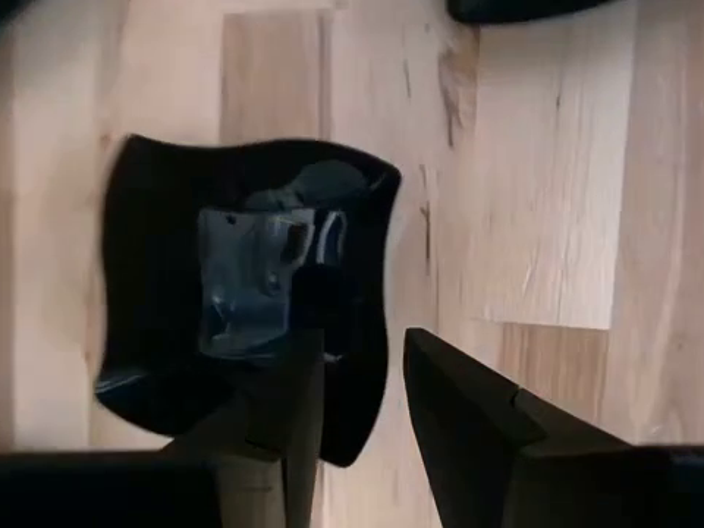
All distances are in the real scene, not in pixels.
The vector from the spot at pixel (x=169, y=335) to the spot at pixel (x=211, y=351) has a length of 1.6 centimeters.
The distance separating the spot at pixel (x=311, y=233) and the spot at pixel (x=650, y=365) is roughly 11.2 centimeters.
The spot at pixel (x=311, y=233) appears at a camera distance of 14.0 centimeters.
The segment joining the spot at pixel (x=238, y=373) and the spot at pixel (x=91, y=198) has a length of 9.4 centimeters.
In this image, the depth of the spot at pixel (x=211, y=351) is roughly 14.7 centimeters.
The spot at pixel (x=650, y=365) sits 15.1 centimeters from the camera.
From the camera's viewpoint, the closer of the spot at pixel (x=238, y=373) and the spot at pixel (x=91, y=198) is the spot at pixel (x=238, y=373).
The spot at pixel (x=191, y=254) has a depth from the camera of 14.8 centimeters.
